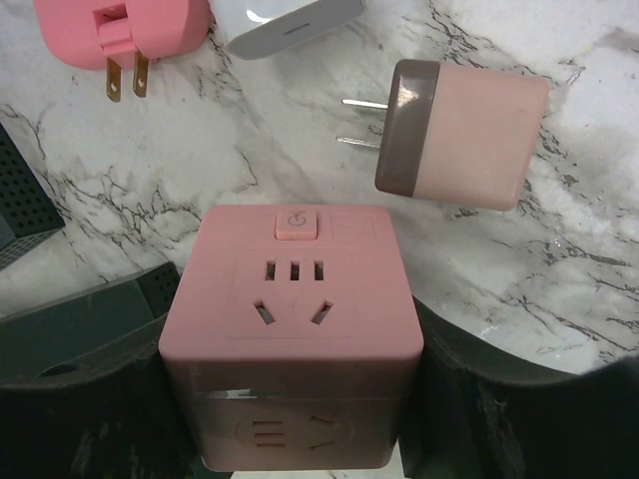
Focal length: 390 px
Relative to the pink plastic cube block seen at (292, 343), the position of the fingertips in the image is higher.
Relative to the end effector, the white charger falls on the left.
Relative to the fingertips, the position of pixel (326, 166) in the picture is higher.
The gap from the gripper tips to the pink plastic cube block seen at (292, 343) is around 6.6 cm.
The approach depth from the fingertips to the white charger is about 3.2 cm.
